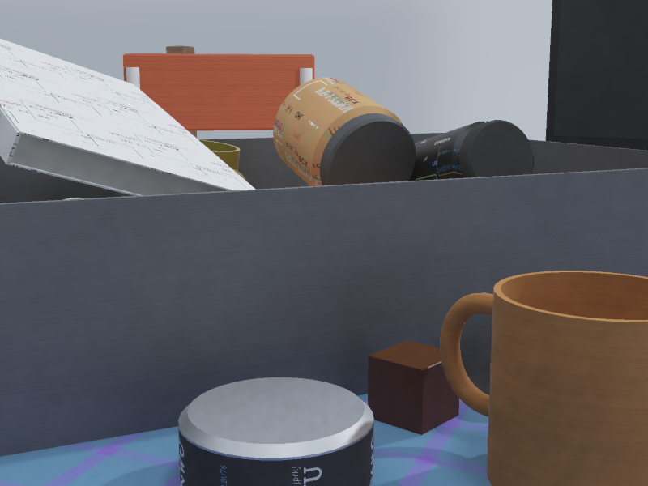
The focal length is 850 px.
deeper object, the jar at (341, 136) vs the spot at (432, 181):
the jar at (341, 136)
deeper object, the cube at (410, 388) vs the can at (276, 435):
the cube
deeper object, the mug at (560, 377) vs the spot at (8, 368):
the spot at (8, 368)
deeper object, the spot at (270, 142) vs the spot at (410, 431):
the spot at (270, 142)
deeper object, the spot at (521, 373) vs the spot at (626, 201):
the spot at (626, 201)
